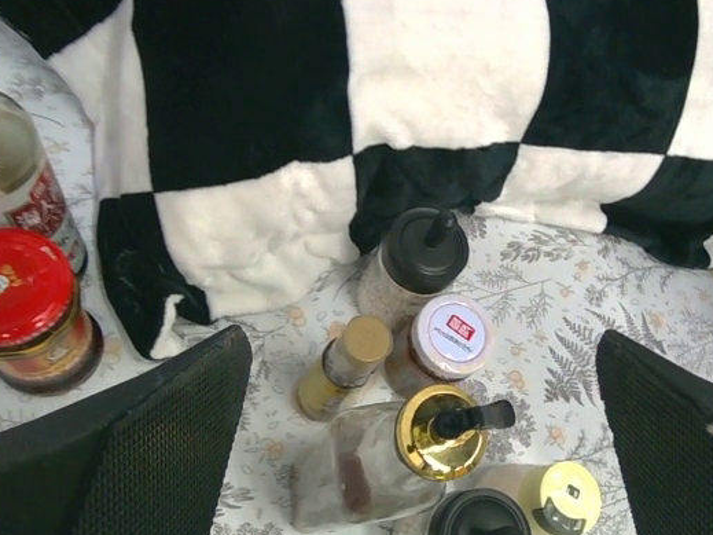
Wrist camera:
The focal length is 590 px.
[request] I want to know how far the spot at pixel (581, 235) is from the camera.
[reply] 23.7 inches
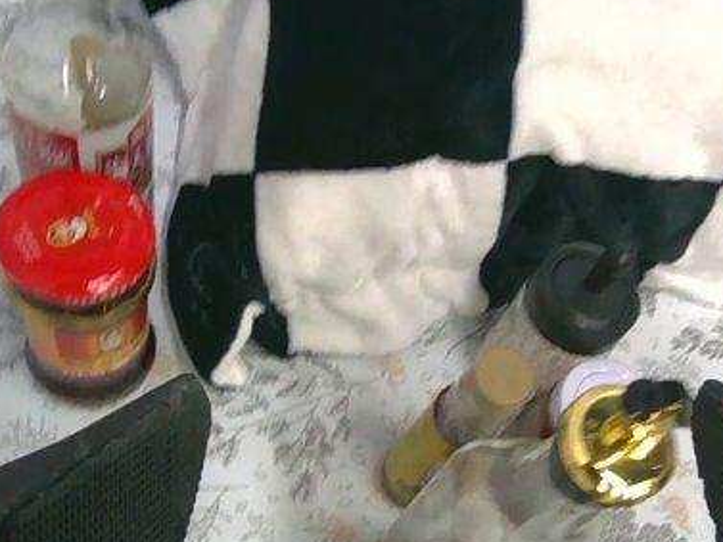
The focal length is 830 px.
[request] I want to know how far the spot at pixel (488, 428) is from the camera.
[reply] 14.3 inches
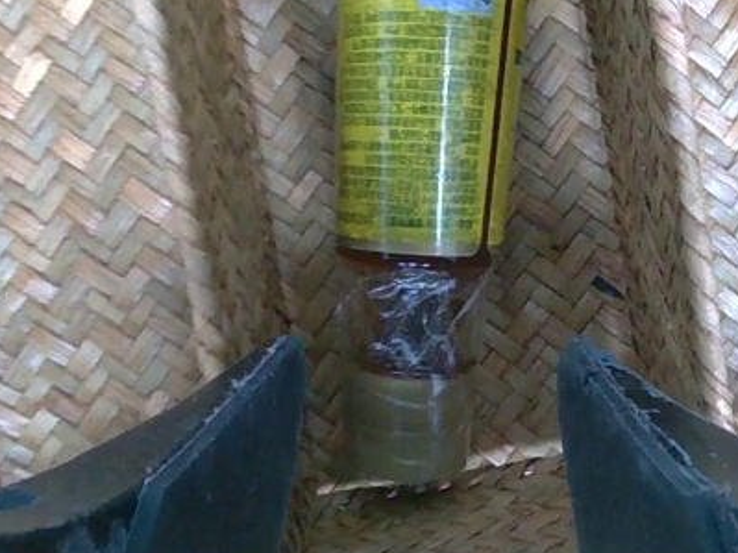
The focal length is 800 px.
[request] I want to know how far the spot at pixel (17, 378) is from the camera.
[reply] 8.3 inches
